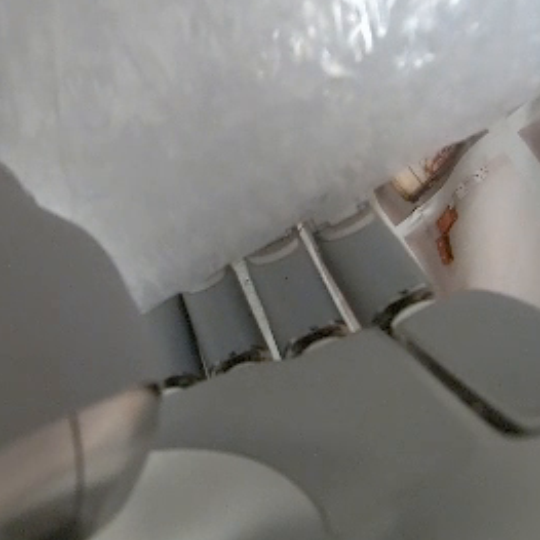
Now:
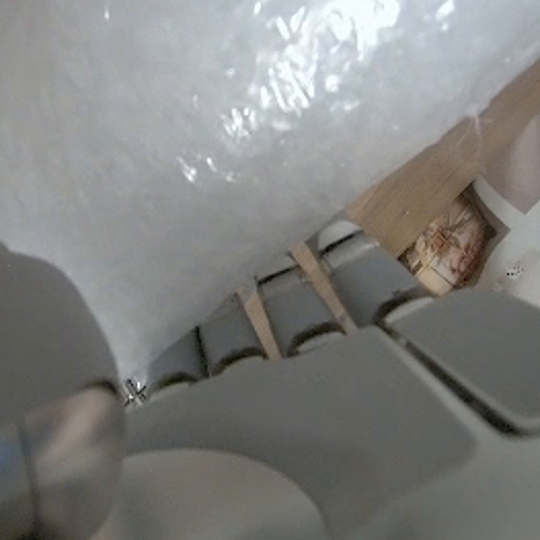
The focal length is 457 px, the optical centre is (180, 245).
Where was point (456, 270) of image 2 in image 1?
[429, 169]
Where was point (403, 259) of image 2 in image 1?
hidden
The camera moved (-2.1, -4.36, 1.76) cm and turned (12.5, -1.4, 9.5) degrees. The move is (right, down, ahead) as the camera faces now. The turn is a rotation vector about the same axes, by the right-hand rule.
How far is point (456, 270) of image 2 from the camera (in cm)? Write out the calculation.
In image 1: (429, 169)
Lens distortion: small, but non-square pixels can throw off triangulation
Estimated depth ≈ 56.0 cm
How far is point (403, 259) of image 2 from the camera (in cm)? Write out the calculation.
In image 1: hidden, so can't triangulate
Estimated depth ≈ 62.1 cm
